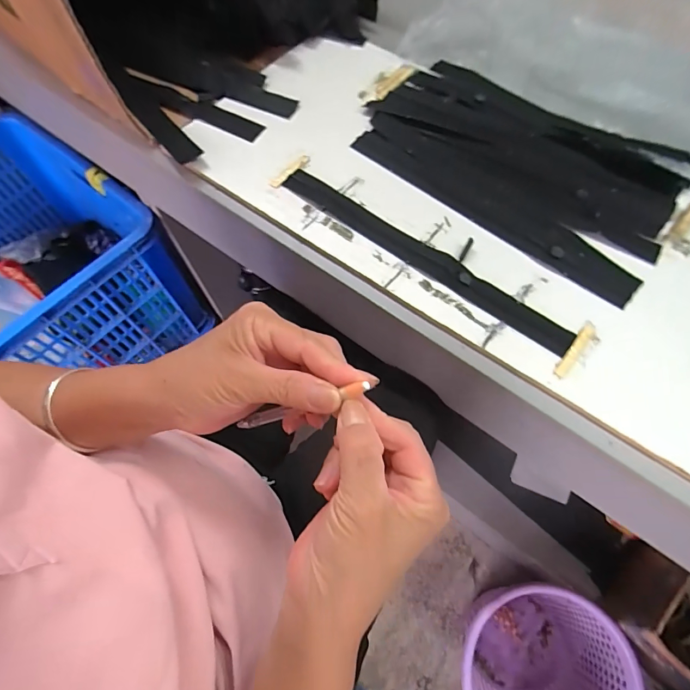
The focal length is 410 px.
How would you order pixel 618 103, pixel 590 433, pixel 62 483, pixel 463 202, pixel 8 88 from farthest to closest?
pixel 8 88 → pixel 618 103 → pixel 463 202 → pixel 590 433 → pixel 62 483

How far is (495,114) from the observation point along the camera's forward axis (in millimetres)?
504

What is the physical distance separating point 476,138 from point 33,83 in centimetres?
63.2

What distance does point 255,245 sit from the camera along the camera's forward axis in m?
0.50

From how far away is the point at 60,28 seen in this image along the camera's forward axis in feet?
1.45

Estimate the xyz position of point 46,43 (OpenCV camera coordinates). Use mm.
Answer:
(-343, -347, 517)

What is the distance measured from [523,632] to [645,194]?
2.947 ft

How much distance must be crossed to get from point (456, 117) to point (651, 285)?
0.29 m

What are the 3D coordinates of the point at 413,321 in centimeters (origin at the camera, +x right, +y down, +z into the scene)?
(7.0, -2.3, 41.0)

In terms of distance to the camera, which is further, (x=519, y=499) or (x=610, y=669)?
(x=519, y=499)

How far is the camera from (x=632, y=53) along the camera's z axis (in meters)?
0.52

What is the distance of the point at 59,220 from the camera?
915 millimetres

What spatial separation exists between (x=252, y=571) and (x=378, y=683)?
81.1 centimetres

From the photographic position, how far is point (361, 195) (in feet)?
1.56

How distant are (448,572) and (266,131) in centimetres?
96.8

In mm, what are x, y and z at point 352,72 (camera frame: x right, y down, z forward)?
(11, -360, 566)

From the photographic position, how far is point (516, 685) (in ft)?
2.68

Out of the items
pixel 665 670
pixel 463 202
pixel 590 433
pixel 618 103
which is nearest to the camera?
pixel 590 433

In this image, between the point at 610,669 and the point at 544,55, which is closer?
the point at 544,55

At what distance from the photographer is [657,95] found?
509 mm

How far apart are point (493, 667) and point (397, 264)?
91.8cm

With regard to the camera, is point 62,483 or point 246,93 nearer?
point 62,483

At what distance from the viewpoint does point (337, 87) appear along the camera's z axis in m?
0.55
